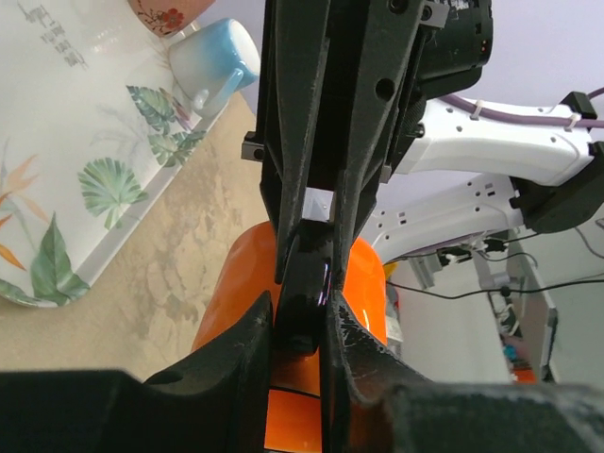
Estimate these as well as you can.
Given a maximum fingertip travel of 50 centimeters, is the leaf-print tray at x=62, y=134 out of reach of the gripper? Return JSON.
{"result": false}

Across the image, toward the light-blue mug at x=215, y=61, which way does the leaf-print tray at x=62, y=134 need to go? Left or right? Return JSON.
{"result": "right"}

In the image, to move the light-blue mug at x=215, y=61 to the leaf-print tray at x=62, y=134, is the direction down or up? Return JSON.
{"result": "down"}

